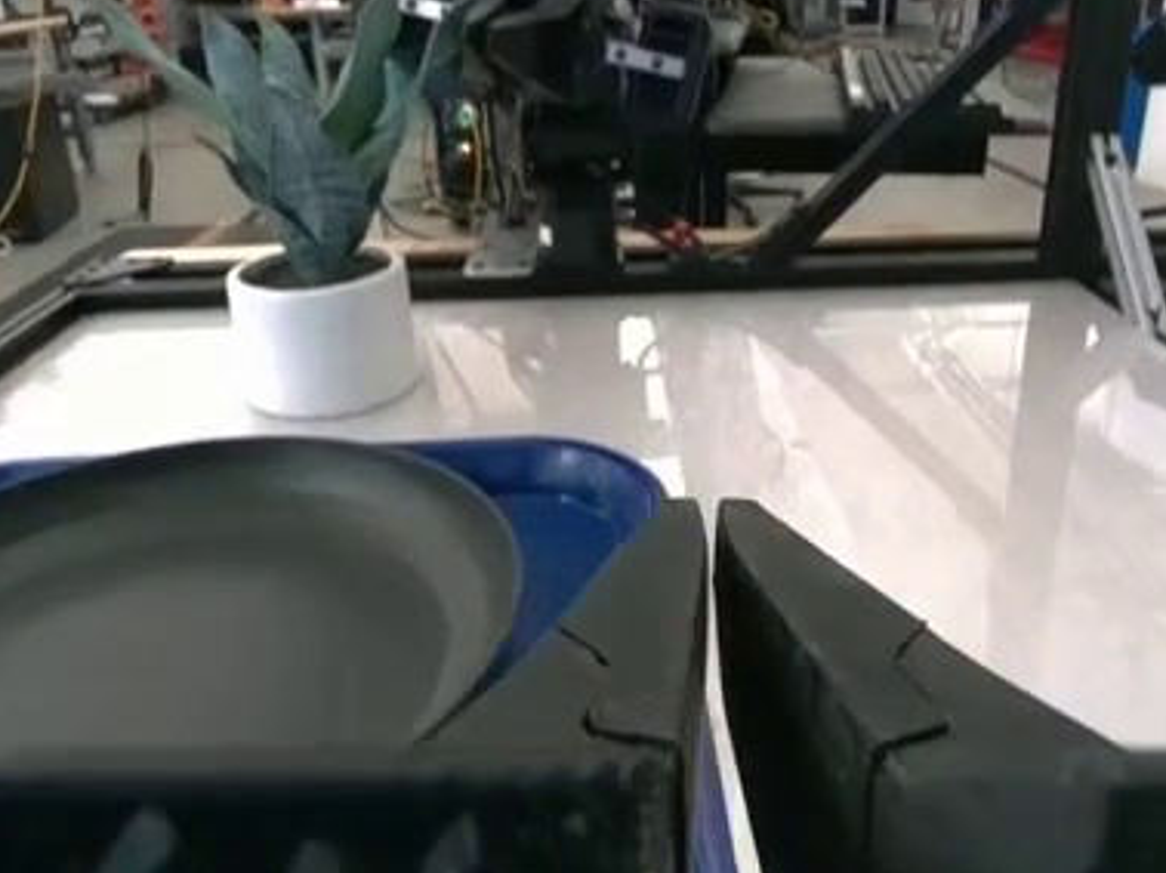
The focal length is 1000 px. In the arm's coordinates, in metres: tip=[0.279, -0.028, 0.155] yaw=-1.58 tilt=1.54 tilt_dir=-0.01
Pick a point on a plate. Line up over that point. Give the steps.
Plate: pixel (57, 621)
Going straight down, the gripper lands: below the image
Gap right in the image ≈ -0.227 m
Gap up in the image ≈ 0.220 m
Image right, in the arm's axes = (cos(yaw), sin(yaw)) = (cos(-1.58), sin(-1.58)) = (-0.009, -1.000)
Image up, in the arm's axes = (-sin(yaw), cos(yaw)) = (1.000, -0.009)
Move = gap right × image right + gap up × image up = -0.227 × (-0.009, -1.000) + 0.220 × (1.000, -0.009) = (0.222, 0.225) m
Target = tip + move = (0.279, -0.028) + (0.222, 0.225) = (0.501, 0.197) m
Length of the move = √(0.222² + 0.225²) = 0.316 m
Lined up already (within 0.02 m)? 0.316 ≥ 0.02, so no
